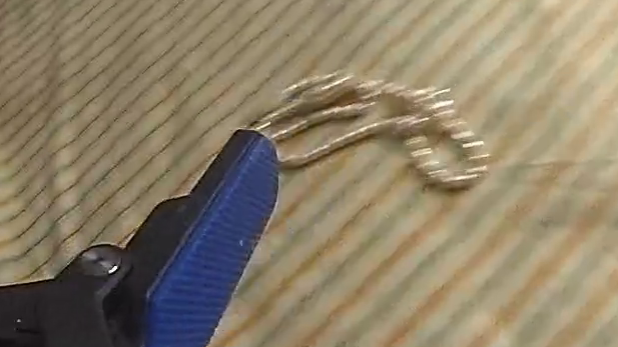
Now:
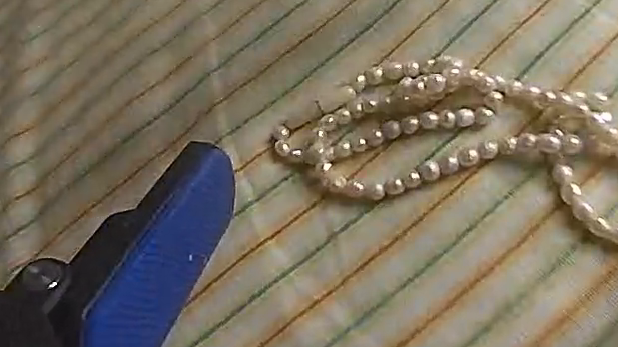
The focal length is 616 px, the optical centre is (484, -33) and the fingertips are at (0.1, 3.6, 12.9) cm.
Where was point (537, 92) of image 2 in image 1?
[400, 90]
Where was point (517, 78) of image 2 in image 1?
[388, 81]
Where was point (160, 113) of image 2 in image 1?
[163, 122]
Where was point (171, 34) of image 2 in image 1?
[167, 67]
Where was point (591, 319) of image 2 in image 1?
[437, 240]
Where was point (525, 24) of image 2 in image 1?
[394, 45]
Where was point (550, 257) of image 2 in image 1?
[406, 197]
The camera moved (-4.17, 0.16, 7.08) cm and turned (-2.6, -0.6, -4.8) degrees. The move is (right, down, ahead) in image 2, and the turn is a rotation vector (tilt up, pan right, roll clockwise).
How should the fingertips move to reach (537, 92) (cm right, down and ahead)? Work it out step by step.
Match in image 1: (400, 90)
Lens distortion: small
With the camera's turn undone = (400, 90) rotated by (2.6, 0.6, 4.8) degrees = (398, 54)
Parallax in x = 398 - 537 = -139 px
Pixels from centre = 398 - 484 = -86 px
Depth = (focal length × move right - pixels from centre × move ahead) / parallax = (616 × (-4.17) - (-86) × 7.08) / (-139) = (-2568.72 - (-608.88)) / (-139) = -1959.84 / (-139) = 14.1 cm
Right of the camera = (x - centre x) × depth / focal length = (537 - 484) × 14.1 / 616 = 1.2 cm
Down from the camera = (y - centre y) × depth / focal length = (92 - (-33)) × 14.1 / 616 = 2.9 cm
Offset = (right, down, depth) - fingertips = (1.2, 2.9, 14.1) - (0.1, 3.6, 12.9) = (1.1, -0.7, 1.2) cm
Is that point where the fingertips would close? maybe
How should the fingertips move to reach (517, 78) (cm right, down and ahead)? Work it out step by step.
Match in image 1: (388, 81)
Lens distortion: small
With the camera's turn undone = (388, 81) rotated by (2.6, 0.6, 4.8) degrees = (387, 44)
Parallax in x = 387 - 517 = -130 px
Pixels from centre = 387 - 484 = -97 px
Depth = (focal length × move right - pixels from centre × move ahead) / parallax = (616 × (-4.17) - (-97) × 7.08) / (-130) = (-2568.72 - (-686.76)) / (-130) = -1881.96 / (-130) = 14.5 cm
Right of the camera = (x - centre x) × depth / focal length = (517 - 484) × 14.5 / 616 = 0.8 cm
Down from the camera = (y - centre y) × depth / focal length = (78 - (-33)) × 14.5 / 616 = 2.6 cm
Offset = (right, down, depth) - fingertips = (0.8, 2.6, 14.5) - (0.1, 3.6, 12.9) = (0.7, -1.0, 1.6) cm
Is that point where the fingertips would close? no
